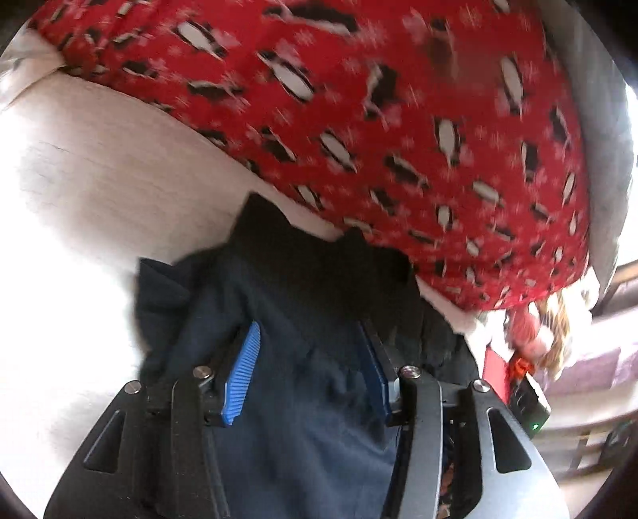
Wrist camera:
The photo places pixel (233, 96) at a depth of 164 millimeters.
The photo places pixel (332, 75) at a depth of 140 millimeters.
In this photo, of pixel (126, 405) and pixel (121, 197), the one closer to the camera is pixel (126, 405).
